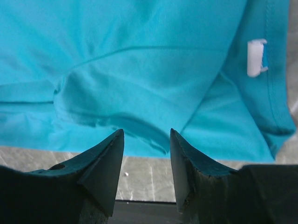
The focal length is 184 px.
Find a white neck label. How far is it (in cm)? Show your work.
Pixel: (256, 56)
Opposite edges: (257, 39), (257, 75)
Apparent size = 75 - 39 = 36 px
Physical size ≈ 3.0 cm
Distance from the camera = focal length × physical size / apparent size = 184 × 3.0 / 36 = 15.3 cm
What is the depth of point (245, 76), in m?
0.16
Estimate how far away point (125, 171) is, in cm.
30.6
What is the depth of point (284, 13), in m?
0.13
